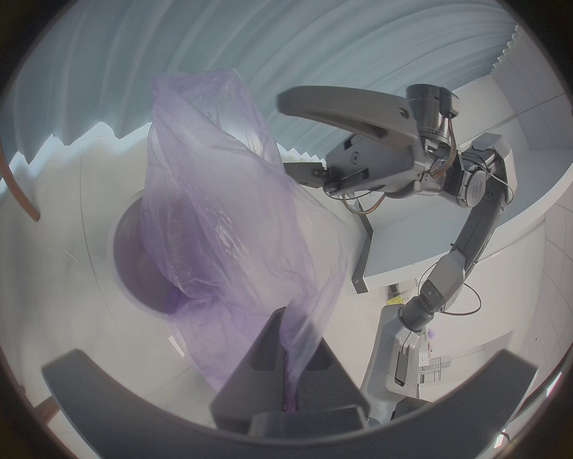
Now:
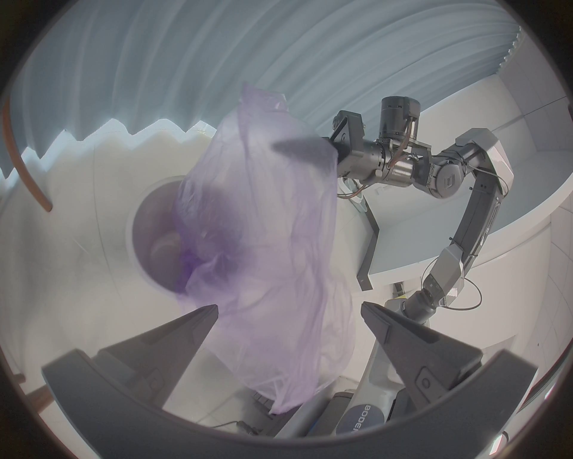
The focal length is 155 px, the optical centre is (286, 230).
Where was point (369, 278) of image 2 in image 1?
[364, 281]
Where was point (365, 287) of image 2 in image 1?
[360, 289]
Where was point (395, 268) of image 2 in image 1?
[391, 270]
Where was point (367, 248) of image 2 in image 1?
[362, 250]
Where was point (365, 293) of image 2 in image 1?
[360, 295]
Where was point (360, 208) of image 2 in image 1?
[354, 210]
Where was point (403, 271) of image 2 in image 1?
[399, 274]
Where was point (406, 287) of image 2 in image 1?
[401, 288]
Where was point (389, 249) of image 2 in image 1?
[384, 251]
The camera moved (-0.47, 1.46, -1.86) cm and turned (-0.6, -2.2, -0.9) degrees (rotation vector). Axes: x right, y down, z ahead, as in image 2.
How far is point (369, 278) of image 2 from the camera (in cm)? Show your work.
Match in image 1: (364, 281)
Lens distortion: too large to triangulate
Depth by eye: about 104.1 cm
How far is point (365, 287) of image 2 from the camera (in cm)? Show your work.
Match in image 1: (360, 289)
Lens distortion: too large to triangulate
Depth by eye: about 108.1 cm
